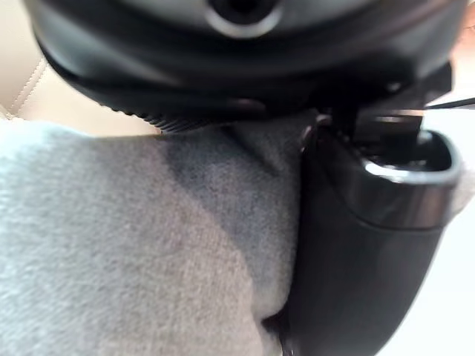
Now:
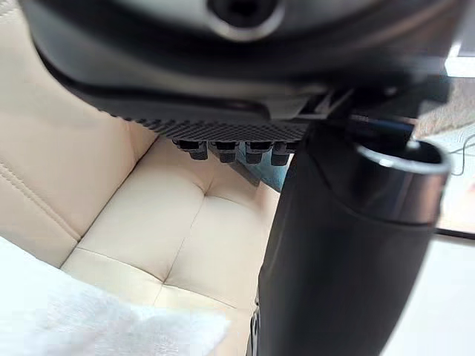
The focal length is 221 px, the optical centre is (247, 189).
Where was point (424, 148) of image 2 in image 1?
on the gripper
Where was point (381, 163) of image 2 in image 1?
moved
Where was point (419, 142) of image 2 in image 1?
on the gripper
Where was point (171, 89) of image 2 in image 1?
on the gripper
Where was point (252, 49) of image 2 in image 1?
on the gripper
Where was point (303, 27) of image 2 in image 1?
on the gripper
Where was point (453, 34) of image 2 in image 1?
on the gripper
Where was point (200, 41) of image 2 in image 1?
on the gripper
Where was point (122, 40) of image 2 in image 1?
on the gripper
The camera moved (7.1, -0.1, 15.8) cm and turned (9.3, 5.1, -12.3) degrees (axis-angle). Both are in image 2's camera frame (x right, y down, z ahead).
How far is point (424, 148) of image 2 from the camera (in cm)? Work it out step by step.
Same point in image 1: it moves with the camera, so can't triangulate
Depth by eye ≈ 5.3 cm
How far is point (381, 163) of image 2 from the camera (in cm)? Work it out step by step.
Same point in image 1: it moved, so can't triangulate
Depth by eye ≈ 4.5 cm
